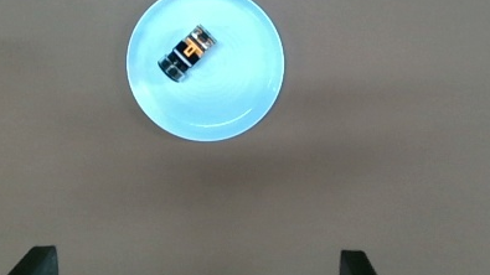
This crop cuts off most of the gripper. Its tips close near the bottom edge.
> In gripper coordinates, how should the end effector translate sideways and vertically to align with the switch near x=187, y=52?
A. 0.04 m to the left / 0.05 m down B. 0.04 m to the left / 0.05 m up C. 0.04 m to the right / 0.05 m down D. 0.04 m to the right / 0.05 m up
B.
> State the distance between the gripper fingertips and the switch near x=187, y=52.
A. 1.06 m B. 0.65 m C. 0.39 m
C.
